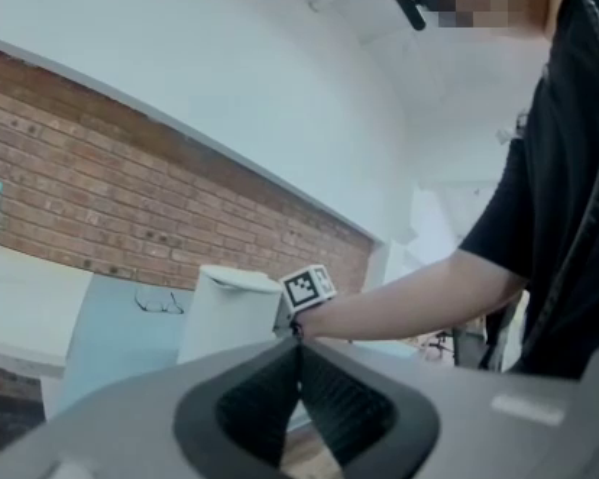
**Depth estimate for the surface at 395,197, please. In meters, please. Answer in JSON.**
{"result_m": 2.118}

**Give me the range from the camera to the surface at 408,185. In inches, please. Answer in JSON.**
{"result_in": 81.7}

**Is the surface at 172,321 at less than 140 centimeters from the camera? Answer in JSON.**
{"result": true}

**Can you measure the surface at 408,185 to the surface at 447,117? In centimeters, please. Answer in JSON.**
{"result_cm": 93.9}

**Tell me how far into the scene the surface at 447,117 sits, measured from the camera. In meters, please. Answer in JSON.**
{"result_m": 1.947}

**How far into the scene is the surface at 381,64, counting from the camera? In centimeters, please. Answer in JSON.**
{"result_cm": 178.3}

